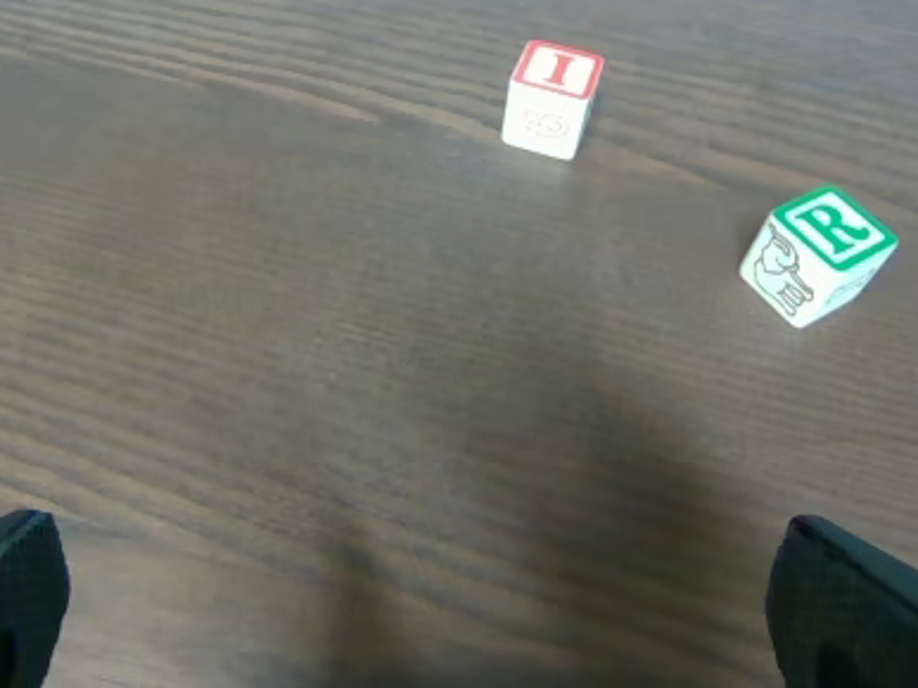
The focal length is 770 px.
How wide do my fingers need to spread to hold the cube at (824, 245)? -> 3.6 centimeters
